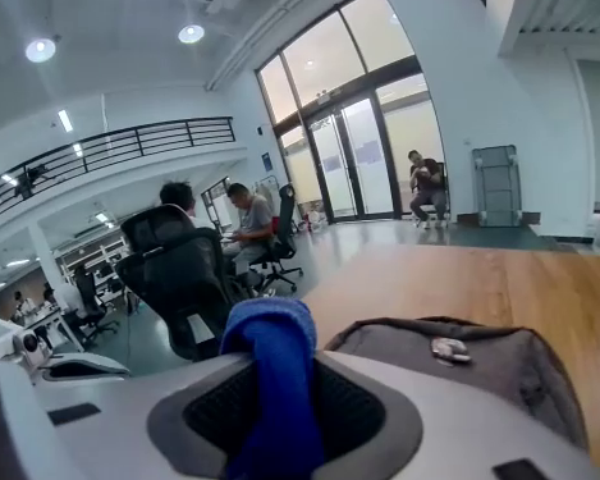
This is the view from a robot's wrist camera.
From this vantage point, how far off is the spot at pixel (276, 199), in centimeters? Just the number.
507.9
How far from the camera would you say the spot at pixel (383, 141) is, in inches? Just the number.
132.4
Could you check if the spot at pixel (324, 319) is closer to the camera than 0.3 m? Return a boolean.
False
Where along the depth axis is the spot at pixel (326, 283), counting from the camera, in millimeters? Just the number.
572
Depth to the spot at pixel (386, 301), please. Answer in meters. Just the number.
0.419
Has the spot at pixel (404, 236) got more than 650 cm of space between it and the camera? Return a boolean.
False
